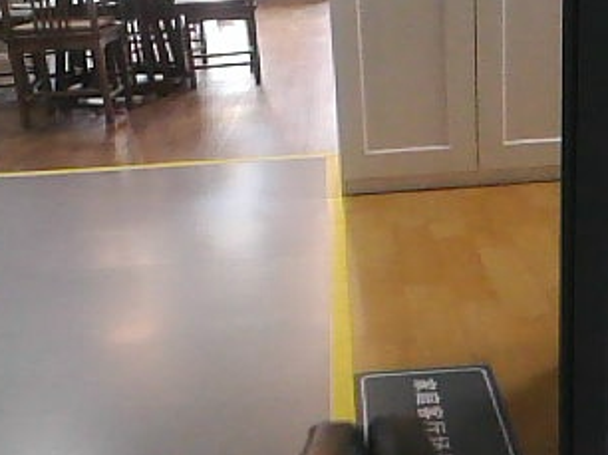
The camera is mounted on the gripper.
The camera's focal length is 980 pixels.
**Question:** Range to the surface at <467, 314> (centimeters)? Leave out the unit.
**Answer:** 244

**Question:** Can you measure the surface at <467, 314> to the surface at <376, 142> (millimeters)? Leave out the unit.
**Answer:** 1290

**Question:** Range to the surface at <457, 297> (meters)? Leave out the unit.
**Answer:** 2.54

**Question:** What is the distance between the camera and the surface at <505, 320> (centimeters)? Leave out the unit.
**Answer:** 238

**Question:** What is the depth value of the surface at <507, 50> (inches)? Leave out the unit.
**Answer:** 137

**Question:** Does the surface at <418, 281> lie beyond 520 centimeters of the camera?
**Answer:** No.

